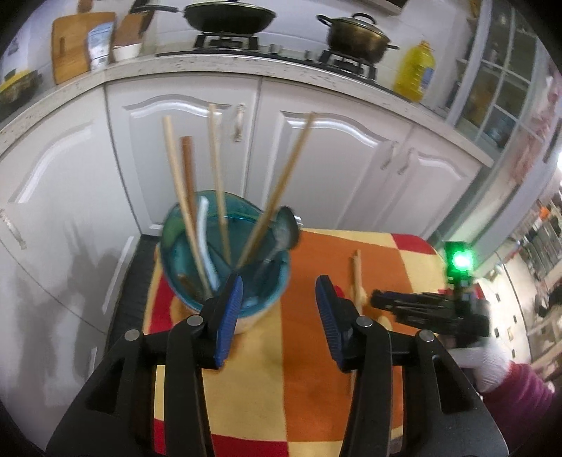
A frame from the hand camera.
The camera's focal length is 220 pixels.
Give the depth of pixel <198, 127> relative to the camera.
About 20.0 in.
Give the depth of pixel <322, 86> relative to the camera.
About 16.5 in.
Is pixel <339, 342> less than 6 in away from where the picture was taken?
Yes.
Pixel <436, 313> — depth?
About 6.8 in.
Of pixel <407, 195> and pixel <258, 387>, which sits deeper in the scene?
Pixel <407, 195>.
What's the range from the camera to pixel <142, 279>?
About 28.9 in.
